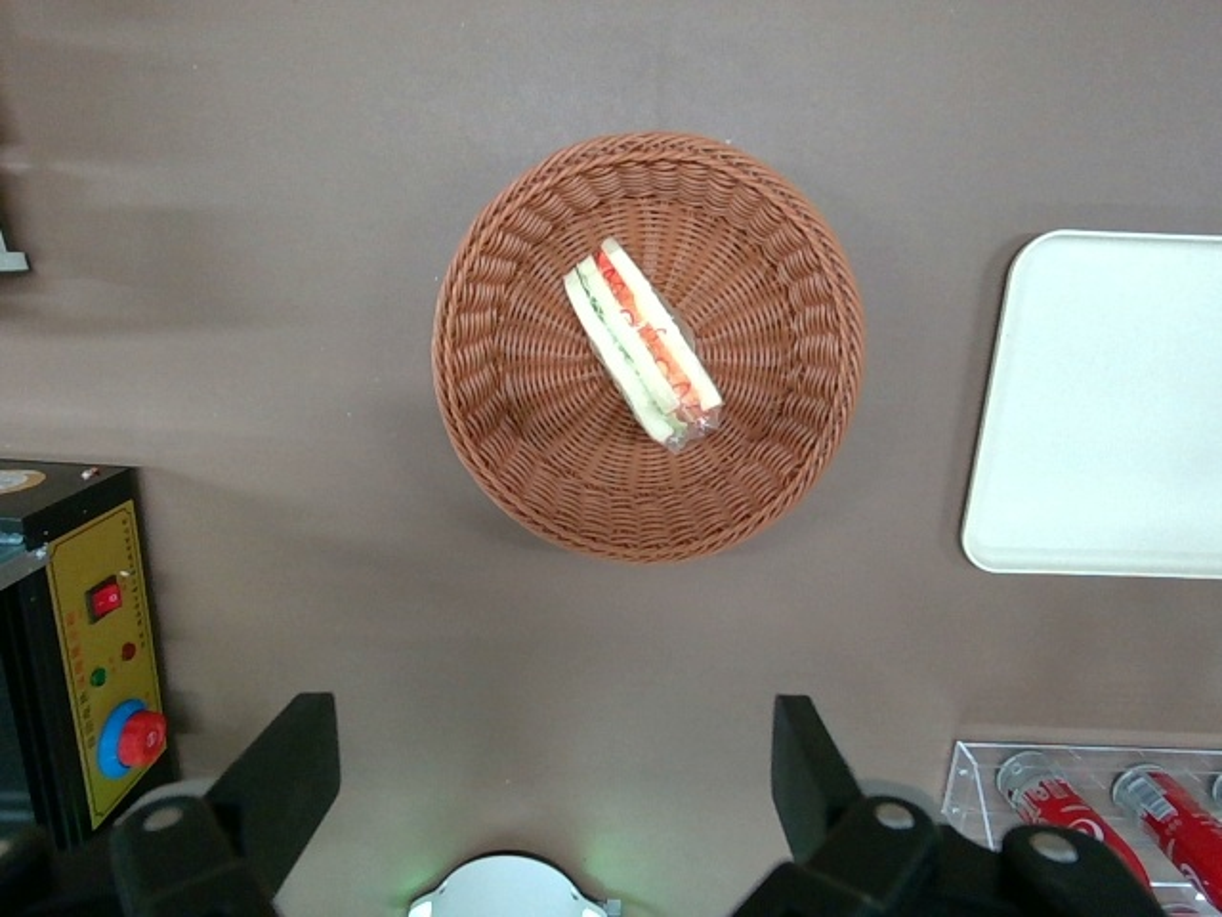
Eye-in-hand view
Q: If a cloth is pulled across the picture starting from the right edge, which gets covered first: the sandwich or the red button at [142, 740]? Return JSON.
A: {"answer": "the sandwich"}
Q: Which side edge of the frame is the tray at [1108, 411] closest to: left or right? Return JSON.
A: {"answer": "right"}
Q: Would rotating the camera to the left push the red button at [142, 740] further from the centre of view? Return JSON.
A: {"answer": "no"}
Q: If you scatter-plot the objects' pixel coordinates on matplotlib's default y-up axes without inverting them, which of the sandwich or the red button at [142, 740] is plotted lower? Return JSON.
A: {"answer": "the sandwich"}
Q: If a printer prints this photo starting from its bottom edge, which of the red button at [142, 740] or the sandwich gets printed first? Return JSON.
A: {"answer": "the red button"}
